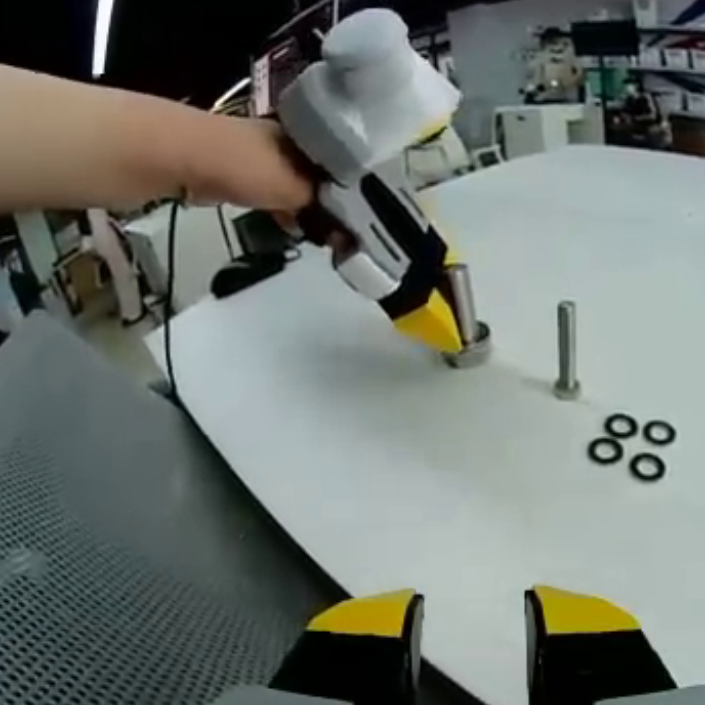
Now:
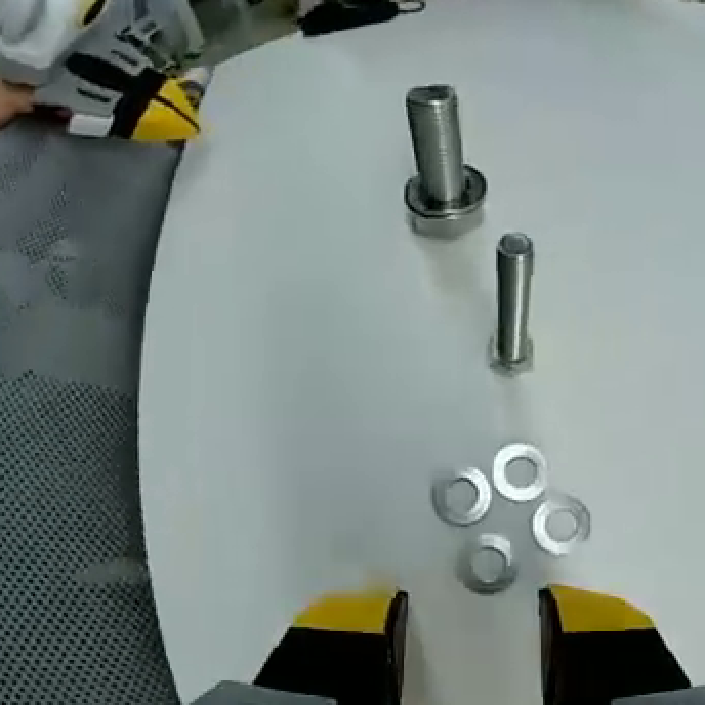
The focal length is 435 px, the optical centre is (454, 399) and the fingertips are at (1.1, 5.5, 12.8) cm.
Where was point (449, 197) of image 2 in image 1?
[471, 337]
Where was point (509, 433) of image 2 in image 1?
[603, 422]
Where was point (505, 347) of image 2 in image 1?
[568, 379]
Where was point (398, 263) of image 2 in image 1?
[461, 386]
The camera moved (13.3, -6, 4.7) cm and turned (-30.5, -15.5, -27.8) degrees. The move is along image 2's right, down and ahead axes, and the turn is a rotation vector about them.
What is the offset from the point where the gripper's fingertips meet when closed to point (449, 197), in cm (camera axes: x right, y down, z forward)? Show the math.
In image 1: (471, 337)
Lens distortion: large, but it has little effect on this depth
With the camera's turn undone = (471, 337) rotated by (30.5, 15.5, 27.8) degrees = (718, 105)
Disparity in x = 718 - 449 = 269 px
Pixels from centre = 718 - 454 = 264 px
Depth = (focal length * move right - pixels from centre * move ahead) / disparity = (435 * 13.3 - 264 * 4.7) / 269 = (5785.5 - 1240.8) / 269 = 4544.7 / 269 = 16.9 cm
Right of the camera ~ -0.2 cm
Down from the camera ~ -8.5 cm
Offset = (right, down, depth) - fingertips = (-0.2, -8.5, 16.9) - (1.1, 5.5, 12.8) = (-1.3, -14.0, 4.1) cm
Between the fingers? no
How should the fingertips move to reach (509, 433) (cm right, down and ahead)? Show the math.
In image 1: (603, 422)
Lens distortion: small
With the camera's turn undone = (603, 422) rotated by (30.5, 15.5, 27.8) degrees = (795, 290)
Disparity in x = 795 - 509 = 286 px
Pixels from centre = 795 - 454 = 341 px
Depth = (focal length * move right - pixels from centre * move ahead) / disparity = (435 * 13.3 - 341 * 4.7) / 286 = (5785.5 - 1602.7) / 286 = 4182.8 / 286 = 14.6 cm
Right of the camera = (x - centre x) * depth / focal length = (509 - 454) * 14.6 / 435 = 1.8 cm
Down from the camera = (y - centre y) * depth / focal length = (433 - 399) * 14.6 / 435 = 1.1 cm
Offset = (right, down, depth) - fingertips = (1.8, 1.1, 14.6) - (1.1, 5.5, 12.8) = (0.7, -4.4, 1.8) cm
Between the fingers? no
